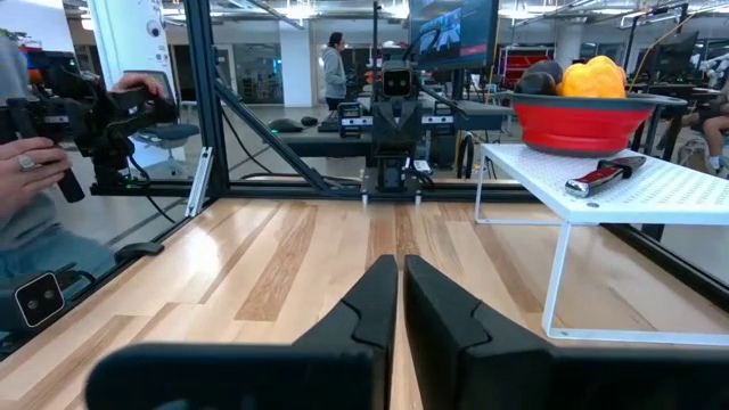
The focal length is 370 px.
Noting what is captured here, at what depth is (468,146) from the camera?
1.55 metres

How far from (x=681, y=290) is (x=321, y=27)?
4298mm

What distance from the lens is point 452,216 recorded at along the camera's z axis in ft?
2.21

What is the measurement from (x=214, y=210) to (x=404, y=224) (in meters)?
0.36

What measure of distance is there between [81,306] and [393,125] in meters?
0.44

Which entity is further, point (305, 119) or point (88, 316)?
point (305, 119)

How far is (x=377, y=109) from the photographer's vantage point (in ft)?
1.81

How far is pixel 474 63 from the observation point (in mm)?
1067

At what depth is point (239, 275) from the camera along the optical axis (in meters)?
0.47

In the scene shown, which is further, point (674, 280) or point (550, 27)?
point (550, 27)

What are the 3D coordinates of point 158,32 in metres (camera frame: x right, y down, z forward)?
(-1.922, -1.610, 3.413)

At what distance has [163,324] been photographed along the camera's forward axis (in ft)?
1.23

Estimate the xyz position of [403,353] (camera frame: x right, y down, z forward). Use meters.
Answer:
(0.034, 0.135, 0.338)

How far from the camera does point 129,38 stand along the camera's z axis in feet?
10.92

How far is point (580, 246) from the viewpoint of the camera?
559 mm

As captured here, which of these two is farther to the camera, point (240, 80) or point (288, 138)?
point (240, 80)
